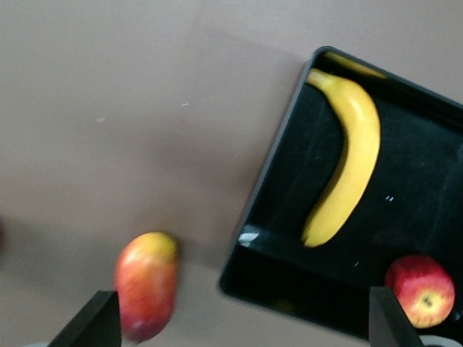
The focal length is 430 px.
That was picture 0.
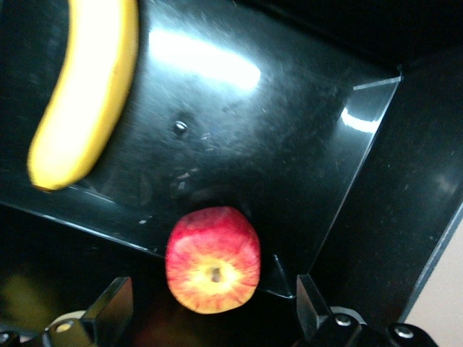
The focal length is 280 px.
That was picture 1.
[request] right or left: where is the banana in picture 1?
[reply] Left.
